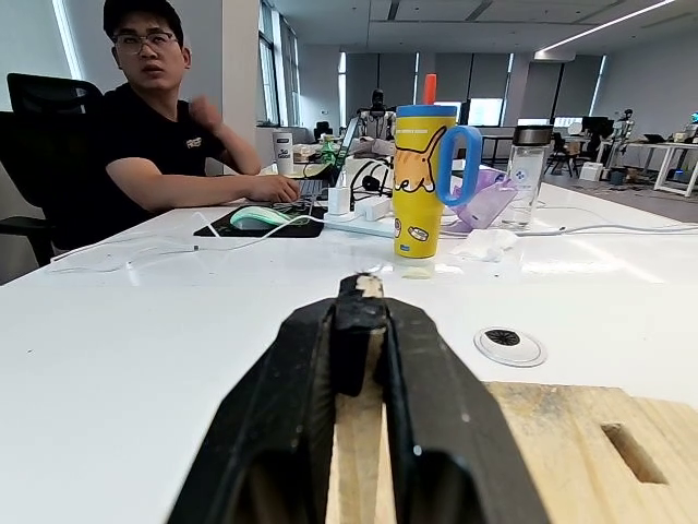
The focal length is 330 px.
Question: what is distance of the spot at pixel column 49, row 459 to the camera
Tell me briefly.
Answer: Maybe 0.190 metres.

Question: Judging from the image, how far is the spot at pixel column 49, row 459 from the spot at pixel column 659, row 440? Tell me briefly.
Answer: ~0.342 metres

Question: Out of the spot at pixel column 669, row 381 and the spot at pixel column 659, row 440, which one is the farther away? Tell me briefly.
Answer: That's the spot at pixel column 669, row 381.

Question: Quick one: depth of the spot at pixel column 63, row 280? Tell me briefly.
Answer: Maybe 0.427 metres.

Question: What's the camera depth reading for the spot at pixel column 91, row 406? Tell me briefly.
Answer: Roughly 0.229 metres from the viewpoint.

